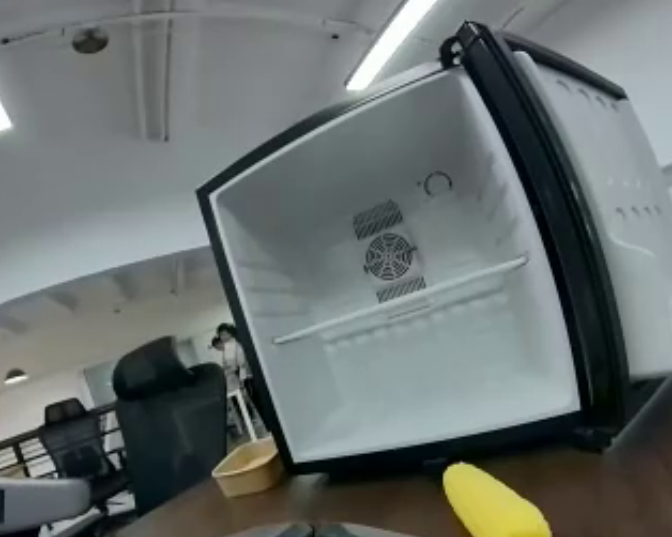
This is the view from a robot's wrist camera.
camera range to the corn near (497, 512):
0.188 m
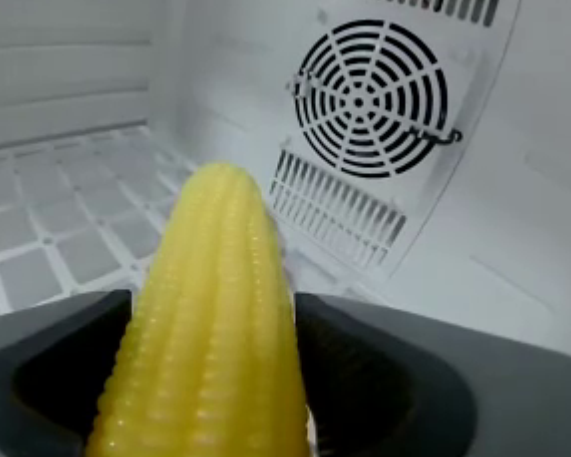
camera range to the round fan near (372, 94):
0.158 m
